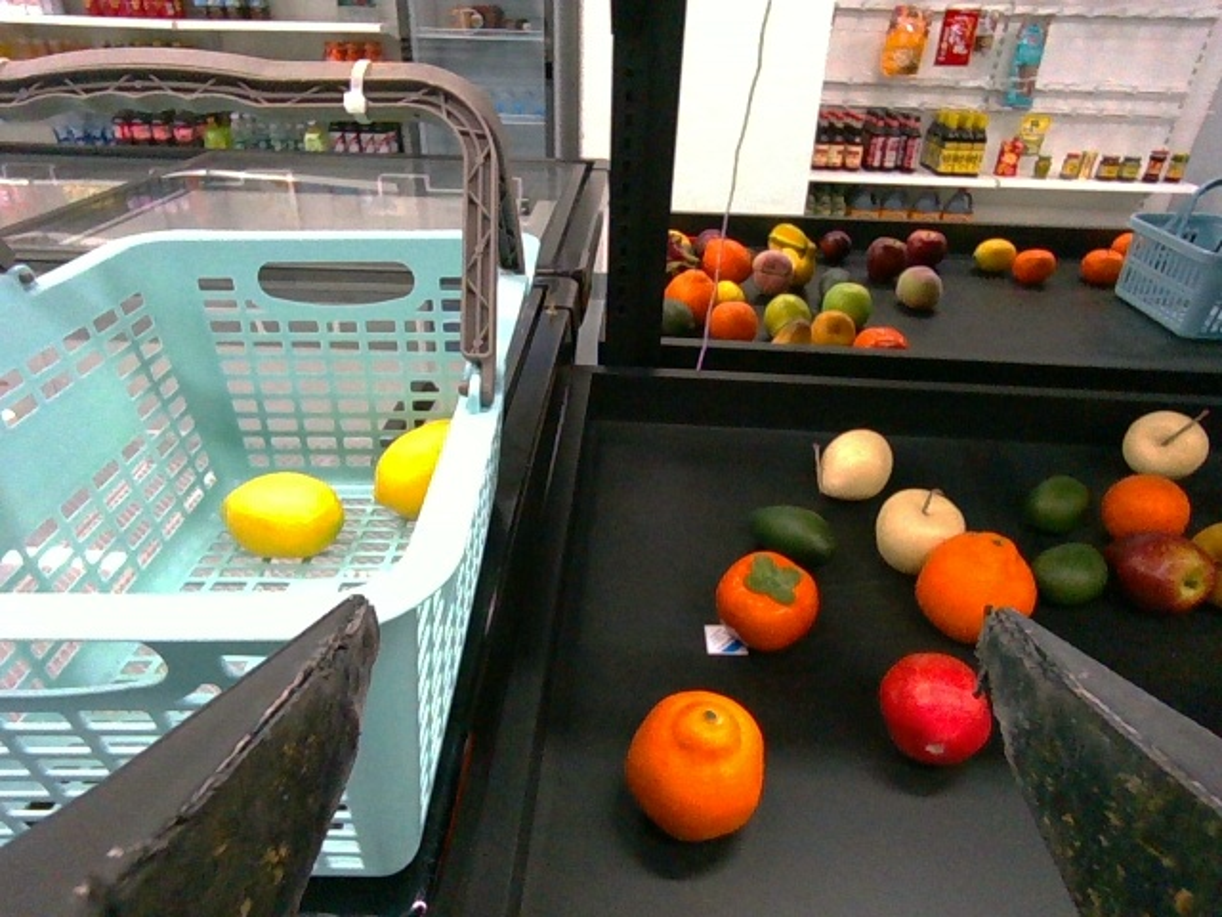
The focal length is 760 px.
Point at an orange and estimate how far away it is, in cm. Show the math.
Location: (694, 768)
Edges: (694, 690), (694, 841)
Apparent size = 841 − 690 = 151 px
Real size ≈ 9.4 cm
Distance from the camera = focal length × real size / apparent size = 760 × 9.4 / 151 = 47.3 cm
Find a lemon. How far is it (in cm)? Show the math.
Location: (287, 514)
Edges: (222, 514), (342, 514)
Apparent size = 342 − 222 = 120 px
Real size ≈ 7.5 cm
Distance from the camera = focal length × real size / apparent size = 760 × 7.5 / 120 = 47.5 cm
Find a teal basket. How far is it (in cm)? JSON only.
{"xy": [167, 377], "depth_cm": 51.4}
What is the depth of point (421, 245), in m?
0.501
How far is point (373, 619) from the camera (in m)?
0.101
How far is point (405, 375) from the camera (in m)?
0.548
